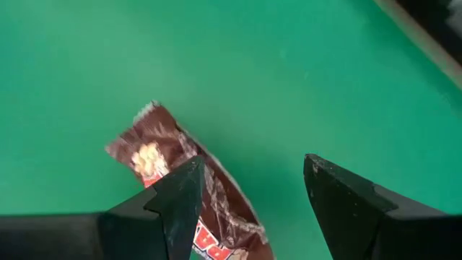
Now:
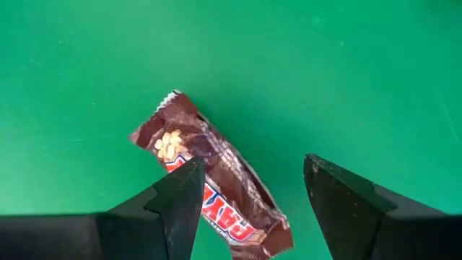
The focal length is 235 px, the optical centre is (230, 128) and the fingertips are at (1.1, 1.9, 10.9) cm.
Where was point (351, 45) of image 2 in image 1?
[315, 76]
